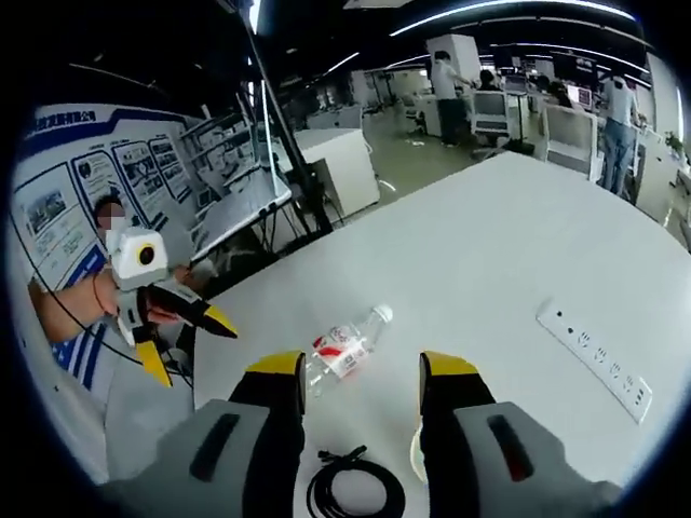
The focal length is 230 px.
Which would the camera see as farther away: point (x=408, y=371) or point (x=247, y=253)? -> Point (x=247, y=253).
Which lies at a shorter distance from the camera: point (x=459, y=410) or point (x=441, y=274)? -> Point (x=459, y=410).
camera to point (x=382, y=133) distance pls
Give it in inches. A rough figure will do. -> 175 inches.
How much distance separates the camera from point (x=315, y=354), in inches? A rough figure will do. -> 10 inches.
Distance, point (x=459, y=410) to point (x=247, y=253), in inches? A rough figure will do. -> 82 inches.
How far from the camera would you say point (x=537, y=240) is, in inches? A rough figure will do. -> 14 inches.
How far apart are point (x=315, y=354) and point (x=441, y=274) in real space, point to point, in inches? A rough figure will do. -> 9 inches.
